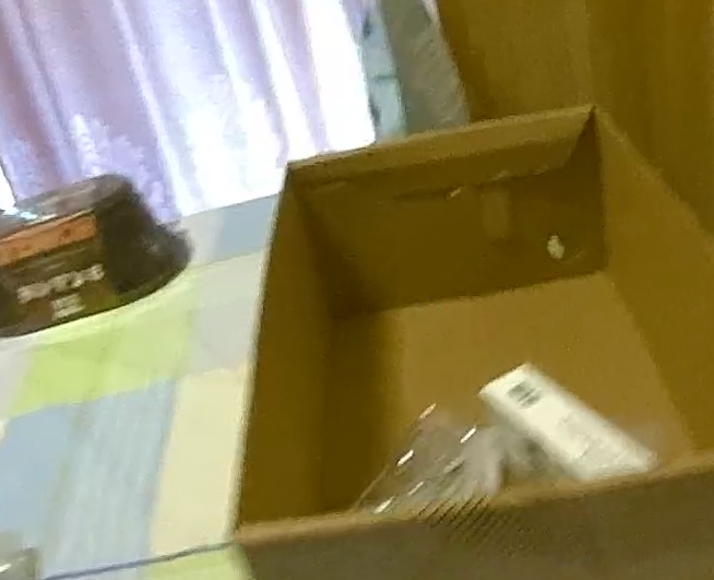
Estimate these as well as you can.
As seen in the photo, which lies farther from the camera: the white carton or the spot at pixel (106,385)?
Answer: The spot at pixel (106,385).
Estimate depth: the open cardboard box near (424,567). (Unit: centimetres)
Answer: 26.0 centimetres.
